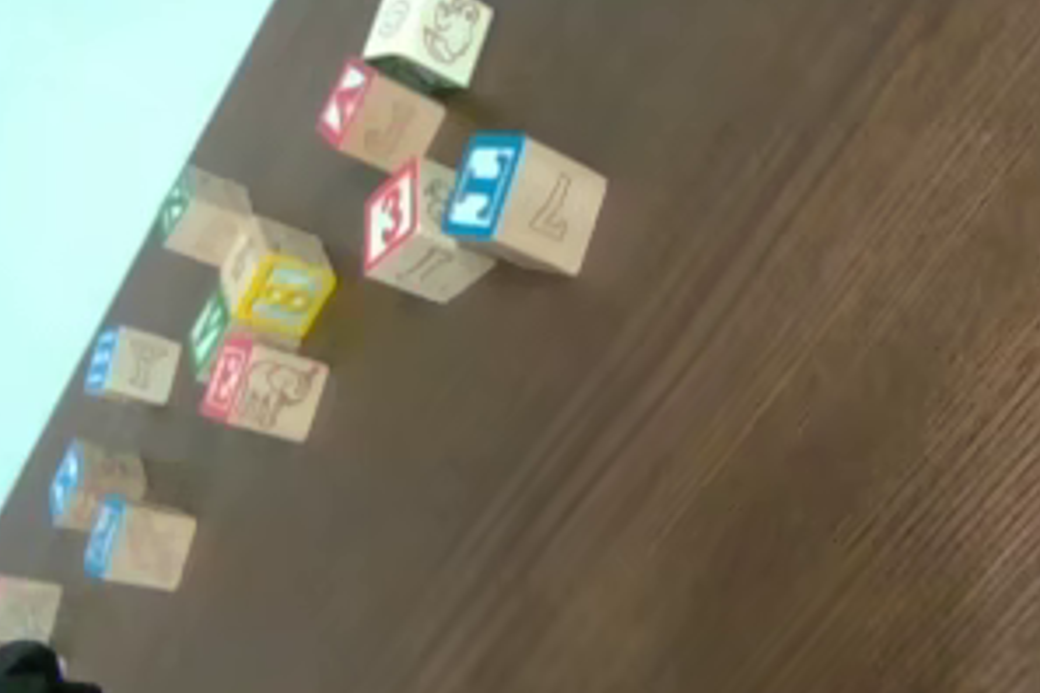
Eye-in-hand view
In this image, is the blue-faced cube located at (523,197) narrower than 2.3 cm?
nope
